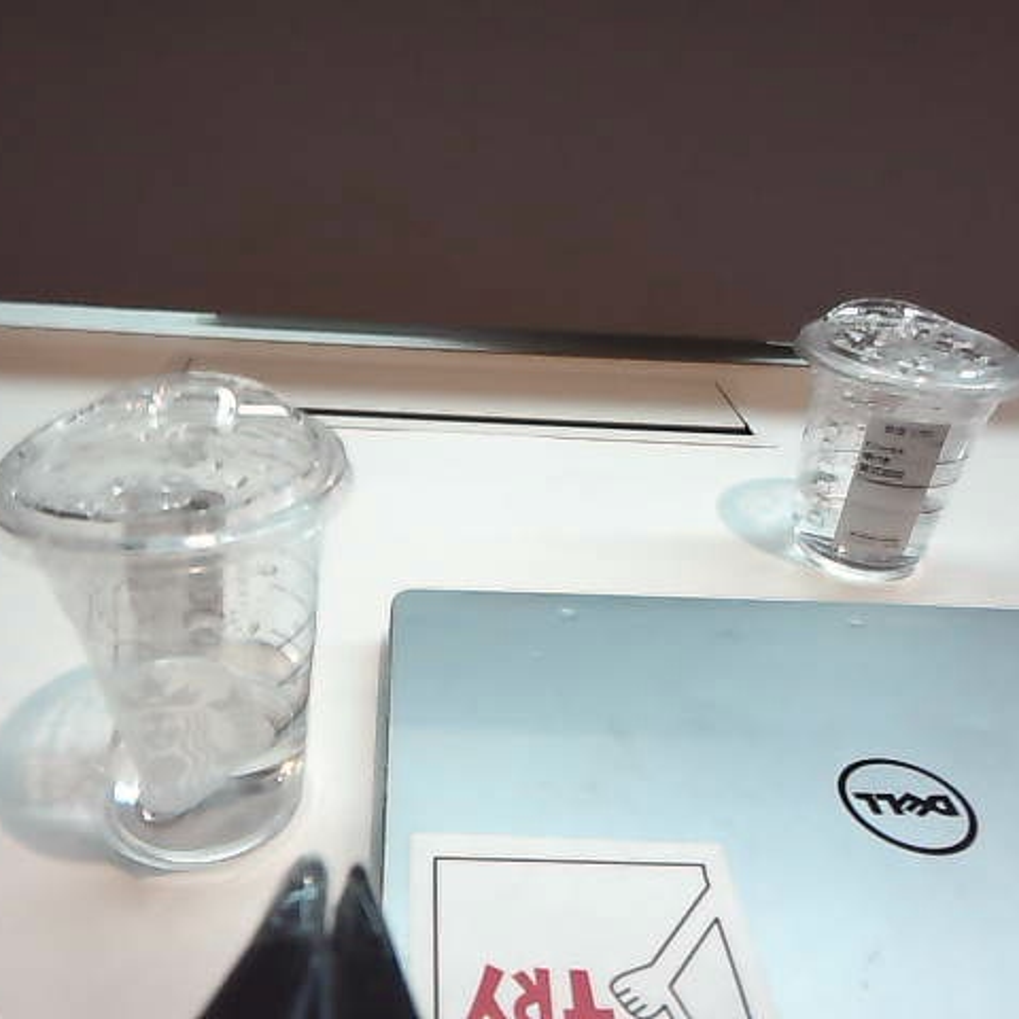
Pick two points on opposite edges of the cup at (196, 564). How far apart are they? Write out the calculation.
True size ≈ 14.5 cm
Edge pixels: (131, 387), (290, 818)
Apparent size = √((290 − 131)² + (818 − 387)²) = 459 px
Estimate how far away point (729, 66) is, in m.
0.618
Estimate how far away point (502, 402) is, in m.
0.643
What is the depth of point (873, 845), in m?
0.290
